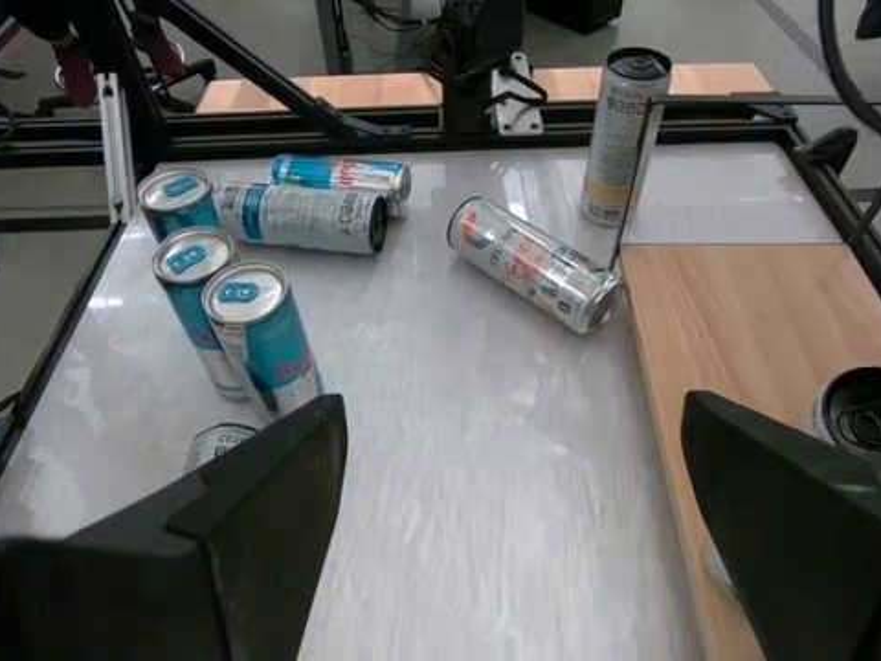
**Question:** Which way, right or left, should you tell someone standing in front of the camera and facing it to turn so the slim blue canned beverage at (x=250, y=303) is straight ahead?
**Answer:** Right.

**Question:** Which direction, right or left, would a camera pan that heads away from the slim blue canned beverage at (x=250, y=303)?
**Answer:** Right.

